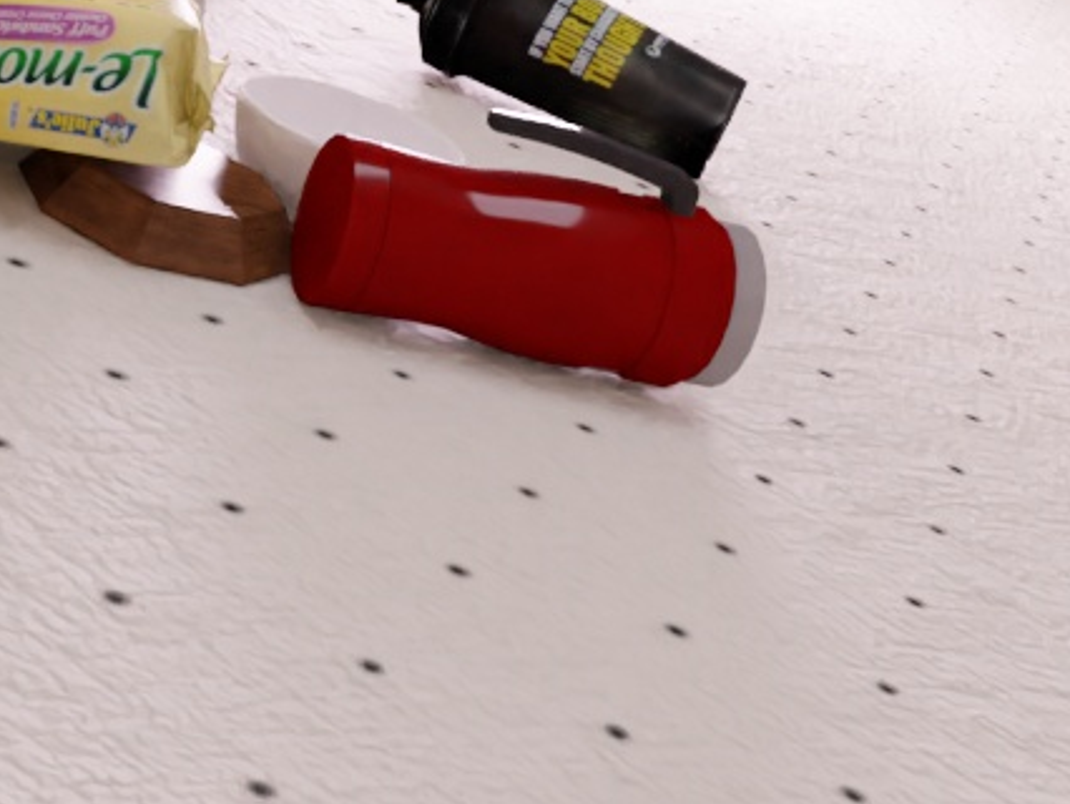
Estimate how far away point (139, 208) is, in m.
1.022
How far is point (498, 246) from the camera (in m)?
0.977
